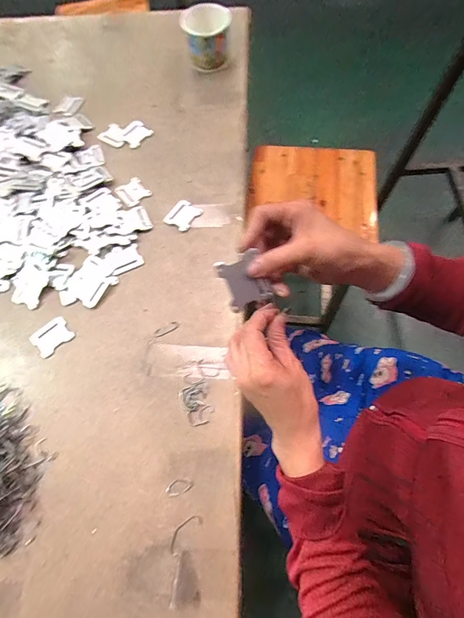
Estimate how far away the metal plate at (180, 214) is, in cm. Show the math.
Opposite edges: (188, 201), (168, 225)
True size ≈ 5.3 cm
Size in pixels = √((188 − 168)² + (225 − 201)²) = 31 px
Focal length ≈ 330 px
Depth = focal length × true size ÷ size in pixels = 330 × 5.3 ÷ 31 = 56.4 cm
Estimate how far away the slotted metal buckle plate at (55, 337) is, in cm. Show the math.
Opposite edges: (33, 346), (66, 321)
True size ≈ 6.0 cm
Size in pixels = √((66 − 33)² + (346 − 321)²) = 41 px
Depth = focal length × true size ÷ size in pixels = 330 × 6.0 ÷ 41 = 48.3 cm
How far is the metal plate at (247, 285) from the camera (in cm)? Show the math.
Opposite edges: (245, 251), (267, 304)
True size ≈ 5.4 cm
Size in pixels = √((267 − 245)² + (304 − 251)²) = 57 px
Depth = focal length × true size ÷ size in pixels = 330 × 5.4 ÷ 57 = 31.3 cm
